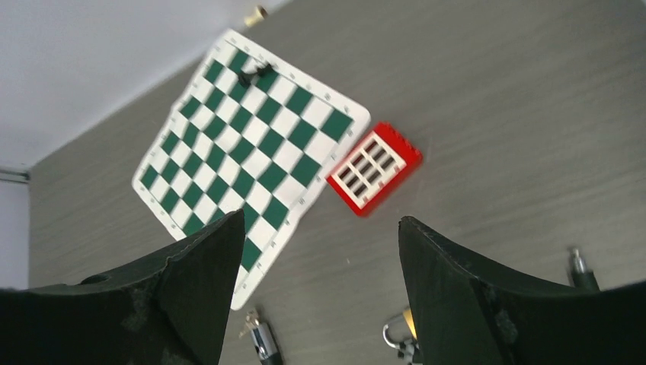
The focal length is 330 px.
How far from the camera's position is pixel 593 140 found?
32.2 centimetres

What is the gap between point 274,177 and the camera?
473 mm

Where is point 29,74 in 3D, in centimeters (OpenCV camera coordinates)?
(-50.2, -18.6, 55.5)

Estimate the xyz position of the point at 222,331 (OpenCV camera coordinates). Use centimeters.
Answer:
(-3.8, 5.4, 12.0)

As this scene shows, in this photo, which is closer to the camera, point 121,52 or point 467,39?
point 467,39

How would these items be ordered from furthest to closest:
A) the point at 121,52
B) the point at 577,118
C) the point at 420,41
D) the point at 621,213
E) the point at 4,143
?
1. the point at 4,143
2. the point at 121,52
3. the point at 420,41
4. the point at 577,118
5. the point at 621,213

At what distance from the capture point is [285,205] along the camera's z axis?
0.46 meters

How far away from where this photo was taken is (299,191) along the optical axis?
0.45 meters

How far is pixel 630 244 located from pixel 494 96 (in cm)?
18.9

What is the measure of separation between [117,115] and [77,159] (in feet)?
0.47

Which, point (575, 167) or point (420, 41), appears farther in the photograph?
point (420, 41)

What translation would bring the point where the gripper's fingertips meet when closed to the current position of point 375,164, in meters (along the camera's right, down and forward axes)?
(0.061, -0.039, 0.229)

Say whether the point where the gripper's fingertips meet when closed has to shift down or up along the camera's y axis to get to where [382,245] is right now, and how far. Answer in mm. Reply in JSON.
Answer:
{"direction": "down", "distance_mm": 57}

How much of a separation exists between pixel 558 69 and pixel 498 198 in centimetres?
15.0

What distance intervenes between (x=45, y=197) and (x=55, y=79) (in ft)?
1.00

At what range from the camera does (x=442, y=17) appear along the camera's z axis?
0.41 m

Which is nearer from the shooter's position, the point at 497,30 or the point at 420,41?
the point at 497,30

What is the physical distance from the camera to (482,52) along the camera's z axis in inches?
14.97

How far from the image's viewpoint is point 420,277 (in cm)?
11.3

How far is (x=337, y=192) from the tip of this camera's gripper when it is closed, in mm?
244

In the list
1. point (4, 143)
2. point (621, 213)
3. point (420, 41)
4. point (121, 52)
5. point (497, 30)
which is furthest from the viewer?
point (4, 143)

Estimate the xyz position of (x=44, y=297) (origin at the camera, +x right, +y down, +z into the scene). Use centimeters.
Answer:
(-3.8, 1.5, 4.4)

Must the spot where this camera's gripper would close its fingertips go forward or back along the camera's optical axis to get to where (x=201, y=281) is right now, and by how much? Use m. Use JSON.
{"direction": "back", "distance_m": 0.050}

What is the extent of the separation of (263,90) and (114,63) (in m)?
0.30

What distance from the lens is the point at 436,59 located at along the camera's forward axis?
1.318 feet

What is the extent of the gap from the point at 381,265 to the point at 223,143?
0.31 m

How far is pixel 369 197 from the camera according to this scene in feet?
1.23
